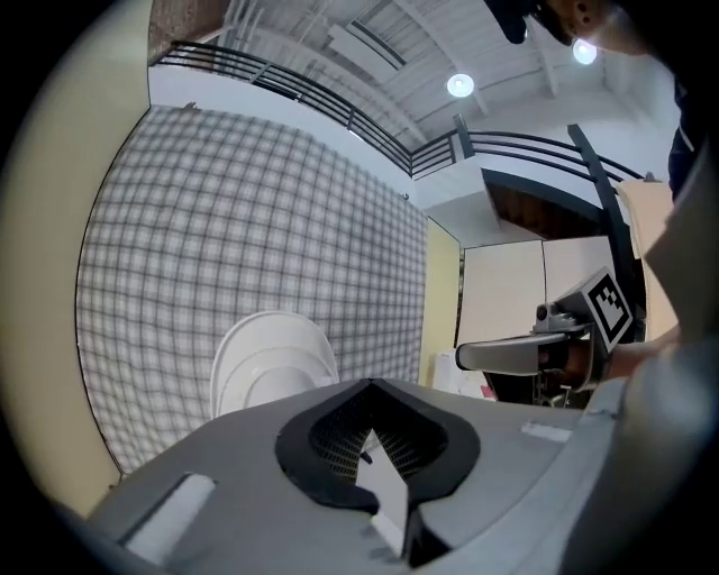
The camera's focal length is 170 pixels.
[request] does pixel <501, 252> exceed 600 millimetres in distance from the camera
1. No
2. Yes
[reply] 2.
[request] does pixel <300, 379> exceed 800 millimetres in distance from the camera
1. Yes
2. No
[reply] 2.
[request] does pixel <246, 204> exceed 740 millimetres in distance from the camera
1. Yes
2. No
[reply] 2.
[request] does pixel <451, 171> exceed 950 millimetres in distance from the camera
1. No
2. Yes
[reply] 2.
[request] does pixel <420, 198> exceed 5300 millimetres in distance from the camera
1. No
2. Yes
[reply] 1.
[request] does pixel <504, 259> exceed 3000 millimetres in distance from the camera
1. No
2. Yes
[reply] 1.
